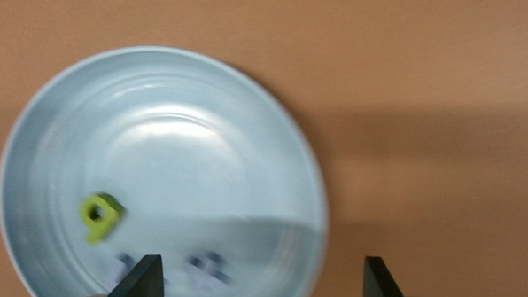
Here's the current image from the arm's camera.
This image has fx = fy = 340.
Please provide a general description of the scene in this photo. A round, pale blue-grey plate holds a small yellow-green character resembling a P or a 9, along with blurry pale purple-grey items near the bottom of the view. The plate lies on a brown surface that is otherwise empty to the right. Two dark gripper fingertips are visible along the bottom edge.
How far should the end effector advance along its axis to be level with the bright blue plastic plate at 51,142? Roughly 5.5 centimetres
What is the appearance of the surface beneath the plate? A plain brown surface
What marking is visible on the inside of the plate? Faint concentric rings
